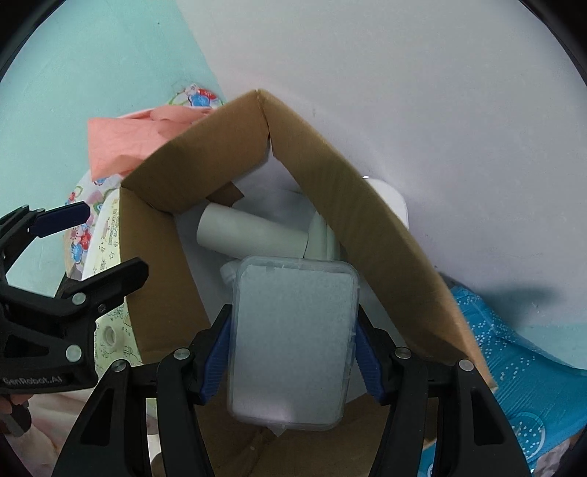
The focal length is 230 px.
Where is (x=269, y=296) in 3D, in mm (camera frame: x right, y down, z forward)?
(-11, 19, 105)

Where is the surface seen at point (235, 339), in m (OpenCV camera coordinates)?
(-0.027, 0.040, 0.100)

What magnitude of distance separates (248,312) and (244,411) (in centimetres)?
5.4

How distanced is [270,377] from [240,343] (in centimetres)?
2.2

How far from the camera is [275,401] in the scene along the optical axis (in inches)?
3.73

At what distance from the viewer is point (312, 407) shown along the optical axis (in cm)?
9.5

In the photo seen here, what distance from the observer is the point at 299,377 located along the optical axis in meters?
0.098

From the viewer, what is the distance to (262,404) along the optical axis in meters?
0.094

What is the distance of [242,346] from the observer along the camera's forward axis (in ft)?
0.328

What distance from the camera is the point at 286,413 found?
0.308 feet

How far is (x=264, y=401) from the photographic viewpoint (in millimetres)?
95

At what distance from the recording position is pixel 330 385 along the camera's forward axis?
0.097 m

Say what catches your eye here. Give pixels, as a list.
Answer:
- cardboard tube [250,235]
- open cardboard box [367,228]
- blue dotted sheet [514,352]
- white pipe fitting [323,239]
- clear plastic case [294,338]
